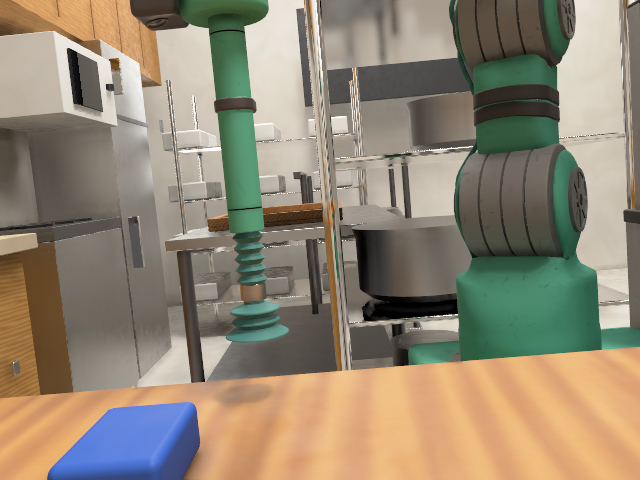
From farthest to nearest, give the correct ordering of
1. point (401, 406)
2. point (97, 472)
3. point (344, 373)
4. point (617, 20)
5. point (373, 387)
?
point (617, 20) > point (344, 373) > point (373, 387) > point (401, 406) > point (97, 472)

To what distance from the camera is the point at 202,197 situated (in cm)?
433.5

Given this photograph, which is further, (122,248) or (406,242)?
(122,248)

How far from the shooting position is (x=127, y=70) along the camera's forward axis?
3772 millimetres

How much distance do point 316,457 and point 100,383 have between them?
2.929m

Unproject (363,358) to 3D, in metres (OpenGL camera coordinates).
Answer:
(0.177, -0.482, -2.451)

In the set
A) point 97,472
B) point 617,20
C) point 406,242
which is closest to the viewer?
point 97,472

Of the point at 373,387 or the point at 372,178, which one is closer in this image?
the point at 373,387

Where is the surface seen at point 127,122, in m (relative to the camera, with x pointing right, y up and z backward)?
(-1.179, 0.720, -3.687)

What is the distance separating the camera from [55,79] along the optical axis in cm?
261.7

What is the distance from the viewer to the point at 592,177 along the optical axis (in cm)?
558.7

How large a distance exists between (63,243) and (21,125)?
0.701 metres

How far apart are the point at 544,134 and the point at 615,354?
339 mm

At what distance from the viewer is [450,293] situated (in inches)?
55.06

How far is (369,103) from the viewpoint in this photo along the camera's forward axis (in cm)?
557.0

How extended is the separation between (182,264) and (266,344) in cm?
80.5

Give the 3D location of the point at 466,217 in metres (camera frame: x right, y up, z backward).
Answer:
(0.156, 0.024, -0.642)

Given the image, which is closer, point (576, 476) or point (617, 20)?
point (576, 476)

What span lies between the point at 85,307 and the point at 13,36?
4.053 feet

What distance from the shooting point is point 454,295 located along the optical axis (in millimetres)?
1412

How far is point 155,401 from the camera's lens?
329mm

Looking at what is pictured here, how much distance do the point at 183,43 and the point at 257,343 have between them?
3689 mm

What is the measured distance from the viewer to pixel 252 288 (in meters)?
0.307
